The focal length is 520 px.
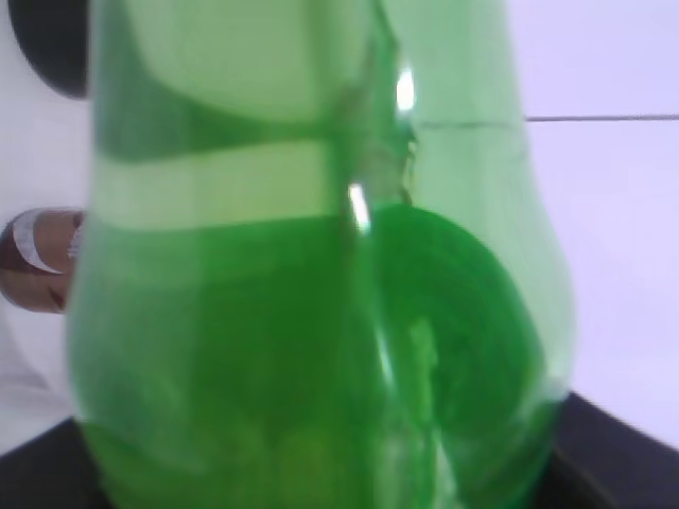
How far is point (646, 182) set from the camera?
429mm

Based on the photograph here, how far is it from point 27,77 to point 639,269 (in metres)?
0.435

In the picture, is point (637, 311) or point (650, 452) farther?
point (637, 311)

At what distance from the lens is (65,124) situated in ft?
0.929

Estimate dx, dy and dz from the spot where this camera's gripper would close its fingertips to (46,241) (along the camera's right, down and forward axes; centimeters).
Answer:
(-13.9, -2.3, 12.7)

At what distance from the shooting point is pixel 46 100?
0.271m

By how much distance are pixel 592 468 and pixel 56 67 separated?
0.948 ft

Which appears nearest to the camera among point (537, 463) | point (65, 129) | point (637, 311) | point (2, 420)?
point (537, 463)

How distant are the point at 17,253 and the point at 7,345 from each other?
43 millimetres

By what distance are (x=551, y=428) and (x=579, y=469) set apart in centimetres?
1.2

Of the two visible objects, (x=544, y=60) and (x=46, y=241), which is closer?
(x=46, y=241)

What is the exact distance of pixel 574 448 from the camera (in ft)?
0.217

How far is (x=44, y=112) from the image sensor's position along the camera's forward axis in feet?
0.886

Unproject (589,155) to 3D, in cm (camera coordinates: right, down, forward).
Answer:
(20.9, -6.8, 44.3)

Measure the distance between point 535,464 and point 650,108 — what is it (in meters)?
0.464

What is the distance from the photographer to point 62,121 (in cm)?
28.1

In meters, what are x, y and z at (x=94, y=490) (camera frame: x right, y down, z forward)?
(-0.027, 0.028, 0.057)

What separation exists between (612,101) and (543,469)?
0.459 meters

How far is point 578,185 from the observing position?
1.441 ft

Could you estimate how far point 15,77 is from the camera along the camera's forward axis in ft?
0.831

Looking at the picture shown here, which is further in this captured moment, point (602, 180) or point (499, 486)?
point (602, 180)

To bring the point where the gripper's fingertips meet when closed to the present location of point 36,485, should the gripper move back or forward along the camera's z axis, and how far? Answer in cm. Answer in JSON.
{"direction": "back", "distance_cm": 6.2}

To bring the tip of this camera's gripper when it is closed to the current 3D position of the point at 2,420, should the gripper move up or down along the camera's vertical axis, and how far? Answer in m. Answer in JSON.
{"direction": "down", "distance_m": 0.060}

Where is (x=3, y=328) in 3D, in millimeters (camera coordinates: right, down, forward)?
(-156, 43, 243)

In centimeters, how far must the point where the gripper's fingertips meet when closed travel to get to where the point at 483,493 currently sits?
4.6

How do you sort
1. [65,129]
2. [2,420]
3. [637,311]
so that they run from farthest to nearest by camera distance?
[637,311] → [65,129] → [2,420]

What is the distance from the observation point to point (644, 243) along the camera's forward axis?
0.419m
